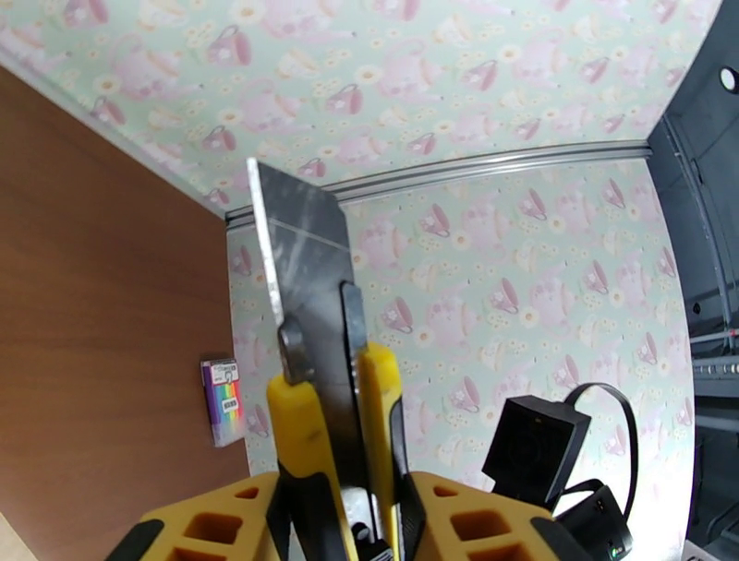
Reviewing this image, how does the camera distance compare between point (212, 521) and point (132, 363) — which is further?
point (132, 363)

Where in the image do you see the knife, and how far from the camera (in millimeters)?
(308,276), 79 millimeters

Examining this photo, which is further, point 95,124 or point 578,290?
point 578,290

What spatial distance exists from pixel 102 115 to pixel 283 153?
0.309m

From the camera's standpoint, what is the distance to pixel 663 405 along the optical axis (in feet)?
1.787

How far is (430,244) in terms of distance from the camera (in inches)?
28.26

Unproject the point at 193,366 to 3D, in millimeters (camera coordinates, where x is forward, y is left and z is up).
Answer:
(544, 234, -113)

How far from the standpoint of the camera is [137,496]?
13.90 inches

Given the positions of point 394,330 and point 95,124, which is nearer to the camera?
point 95,124

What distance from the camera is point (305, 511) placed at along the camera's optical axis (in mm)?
74

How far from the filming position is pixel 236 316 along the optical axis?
2.512ft

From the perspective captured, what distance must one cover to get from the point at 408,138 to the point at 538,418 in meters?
0.568

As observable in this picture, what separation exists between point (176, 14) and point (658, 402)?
0.980 metres

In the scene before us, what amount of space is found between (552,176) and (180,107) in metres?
0.687

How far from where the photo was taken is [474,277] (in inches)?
27.13

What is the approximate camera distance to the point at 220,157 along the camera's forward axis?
0.587 meters

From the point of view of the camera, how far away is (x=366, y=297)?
723 millimetres

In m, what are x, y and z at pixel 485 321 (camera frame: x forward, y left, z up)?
(0.669, -0.243, -0.055)
